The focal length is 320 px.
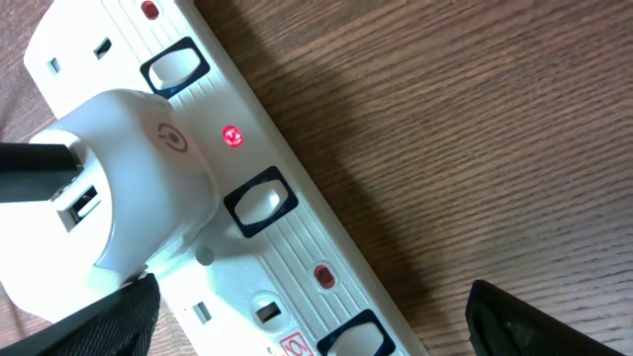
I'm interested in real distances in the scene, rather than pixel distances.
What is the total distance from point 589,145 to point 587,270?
0.125 feet

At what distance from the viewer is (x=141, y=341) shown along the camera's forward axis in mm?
86

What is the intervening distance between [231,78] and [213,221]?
0.156ft

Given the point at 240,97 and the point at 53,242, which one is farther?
the point at 240,97

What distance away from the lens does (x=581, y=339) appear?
6.1cm

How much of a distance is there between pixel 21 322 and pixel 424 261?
0.716 ft

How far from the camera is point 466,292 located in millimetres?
108

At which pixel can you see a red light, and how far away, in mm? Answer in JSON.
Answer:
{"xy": [232, 137], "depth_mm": 105}

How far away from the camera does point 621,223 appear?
0.308ft

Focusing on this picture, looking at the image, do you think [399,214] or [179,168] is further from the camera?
[399,214]

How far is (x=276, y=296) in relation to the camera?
0.332 ft

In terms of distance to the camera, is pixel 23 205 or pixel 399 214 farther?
pixel 399 214

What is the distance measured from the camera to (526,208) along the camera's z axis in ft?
0.33

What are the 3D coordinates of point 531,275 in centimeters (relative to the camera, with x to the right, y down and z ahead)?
(7.0, 3.2, 10.2)

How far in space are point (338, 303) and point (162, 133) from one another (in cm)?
7.1

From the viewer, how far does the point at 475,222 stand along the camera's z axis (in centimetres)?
10.5

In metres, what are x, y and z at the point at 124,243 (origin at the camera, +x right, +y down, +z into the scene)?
(-0.046, 0.016, 0.078)

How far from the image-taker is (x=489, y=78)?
0.328ft

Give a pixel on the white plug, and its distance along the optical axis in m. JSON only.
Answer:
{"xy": [129, 188], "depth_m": 0.077}
